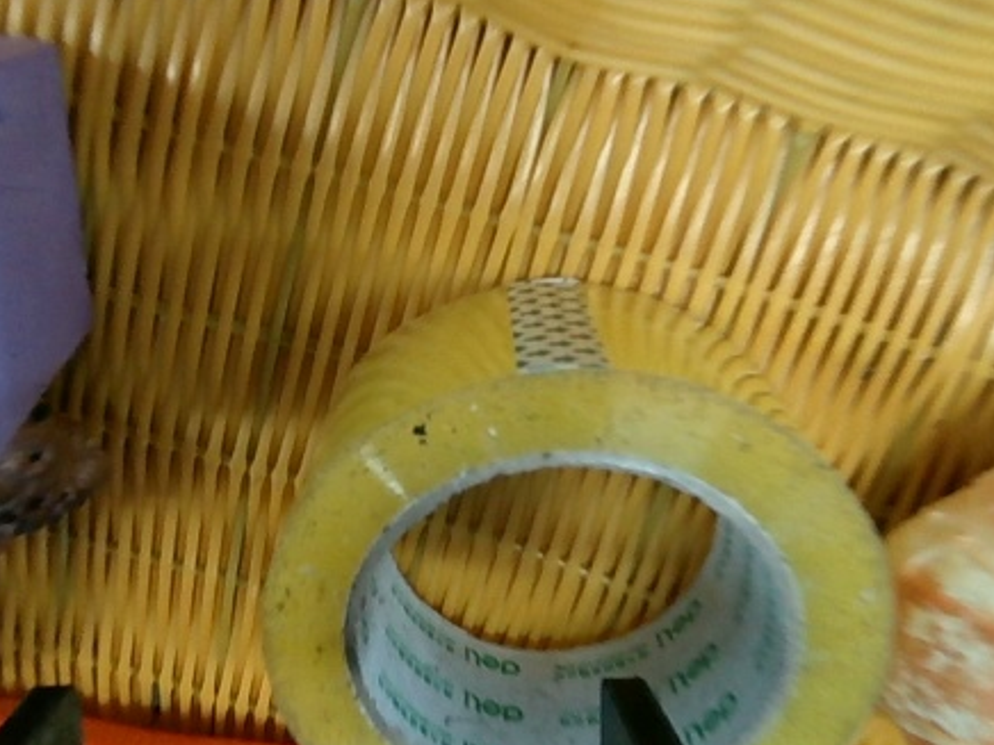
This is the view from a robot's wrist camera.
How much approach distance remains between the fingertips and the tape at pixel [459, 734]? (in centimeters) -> 1.9
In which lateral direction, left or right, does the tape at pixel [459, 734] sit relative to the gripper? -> right
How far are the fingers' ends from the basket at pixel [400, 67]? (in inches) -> 4.6
